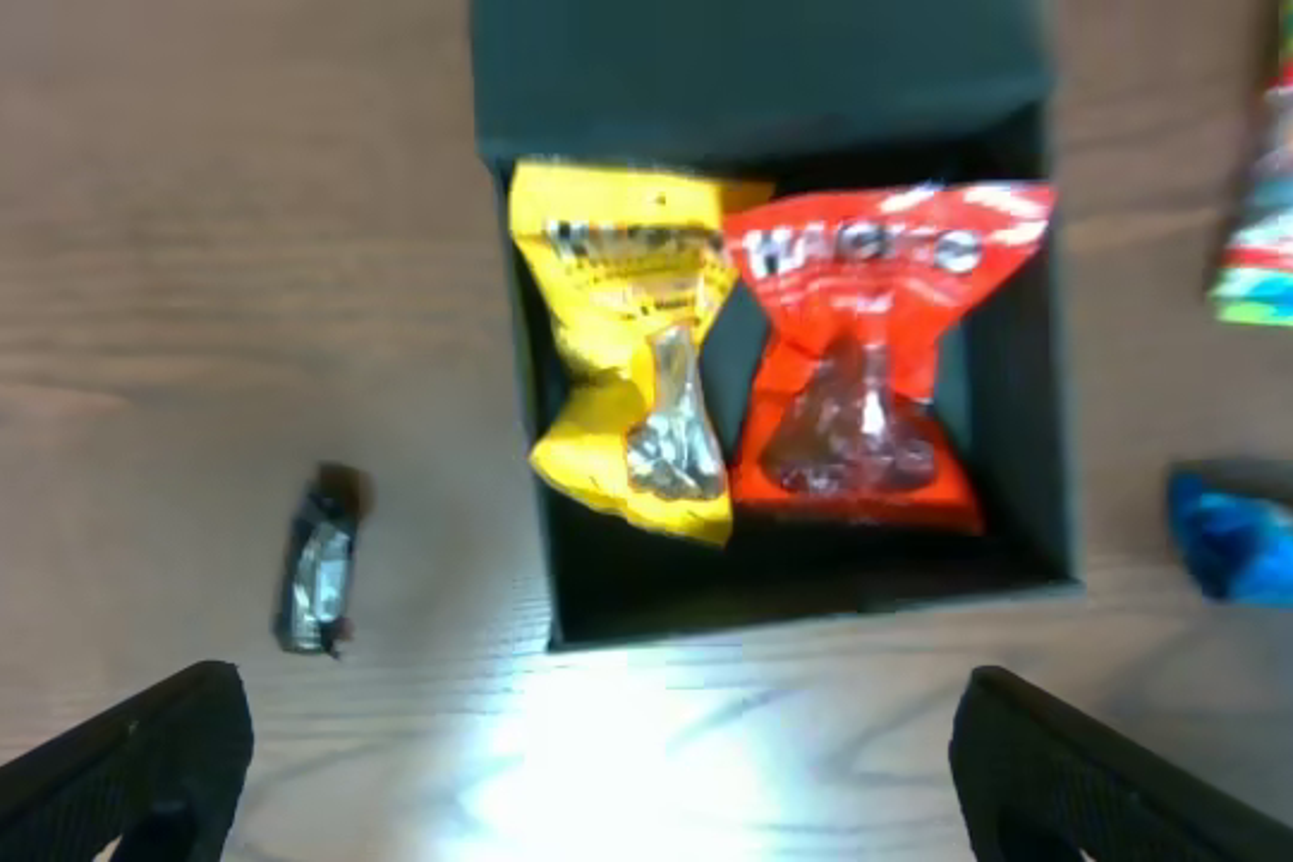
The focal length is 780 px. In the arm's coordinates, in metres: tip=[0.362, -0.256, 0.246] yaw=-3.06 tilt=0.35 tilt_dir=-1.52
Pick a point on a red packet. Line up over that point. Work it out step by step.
Red packet: pixel (867, 336)
Going straight down, the gripper lands at: (587, 468)
Offset right in the picture ≈ 0.105 m
Offset up in the picture ≈ 0.050 m
Picture right, in the arm's axes = (cos(yaw), sin(yaw)) = (cos(-3.06), sin(-3.06)) = (-0.997, -0.082)
Picture up, in the arm's axes = (-sin(yaw), cos(yaw)) = (0.082, -0.997)
Move = offset right × picture right + offset up × picture up = 0.105 × (-0.997, -0.082) + 0.050 × (0.082, -0.997) = (-0.101, -0.058) m
New position = tip + move = (0.362, -0.256) + (-0.101, -0.058) = (0.261, -0.314) m
Distance to move = √((-0.101)² + (-0.058)²) = 0.116 m
Lined up to begin with (within 0.02 m)? 0.116 ≥ 0.02, so no
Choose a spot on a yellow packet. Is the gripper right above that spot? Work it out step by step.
Yellow packet: pixel (633, 336)
Going straight down, the gripper lands at: (587, 468)
Offset right in the picture ≈ 0.017 m
Offset up in the picture ≈ 0.048 m
Picture right, in the arm's axes = (cos(yaw), sin(yaw)) = (cos(-3.06), sin(-3.06)) = (-0.997, -0.082)
Picture up, in the arm's axes = (-sin(yaw), cos(yaw)) = (0.082, -0.997)
Move = offset right × picture right + offset up × picture up = 0.017 × (-0.997, -0.082) + 0.048 × (0.082, -0.997) = (-0.013, -0.049) m
New position = tip + move = (0.362, -0.256) + (-0.013, -0.049) = (0.349, -0.305) m
Distance to move = √((-0.013)² + (-0.049)²) = 0.051 m
Lined up (within 0.02 m)? 0.051 ≥ 0.02, so no
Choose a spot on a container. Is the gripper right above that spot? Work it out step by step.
Container: pixel (755, 70)
Going straight down, the gripper lands at: (587, 468)
Offset right in the picture ≈ 0.057 m
Offset up in the picture ≈ 0.140 m
Picture right, in the arm's axes = (cos(yaw), sin(yaw)) = (cos(-3.06), sin(-3.06)) = (-0.997, -0.082)
Picture up, in the arm's axes = (-sin(yaw), cos(yaw)) = (0.082, -0.997)
Move = offset right × picture right + offset up × picture up = 0.057 × (-0.997, -0.082) + 0.140 × (0.082, -0.997) = (-0.045, -0.144) m
New position = tip + move = (0.362, -0.256) + (-0.045, -0.144) = (0.317, -0.400) m
Distance to move = √((-0.045)² + (-0.144)²) = 0.151 m
Lined up (within 0.02 m)? 0.151 ≥ 0.02, so no
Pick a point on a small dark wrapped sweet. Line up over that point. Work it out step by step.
Small dark wrapped sweet: pixel (322, 563)
Going straight down, the gripper lands at: (587, 468)
Offset right in the picture ≈ -0.117 m
Offset up in the picture ≈ -0.053 m
Picture right, in the arm's axes = (cos(yaw), sin(yaw)) = (cos(-3.06), sin(-3.06)) = (-0.997, -0.082)
Picture up, in the arm's axes = (-sin(yaw), cos(yaw)) = (0.082, -0.997)
Move = offset right × picture right + offset up × picture up = -0.117 × (-0.997, -0.082) + (-0.053) × (0.082, -0.997) = (0.112, 0.062) m
New position = tip + move = (0.362, -0.256) + (0.112, 0.062) = (0.474, -0.194) m
Distance to move = √(0.112² + 0.062²) = 0.128 m
Lined up to begin with (within 0.02 m)? 0.128 ≥ 0.02, so no
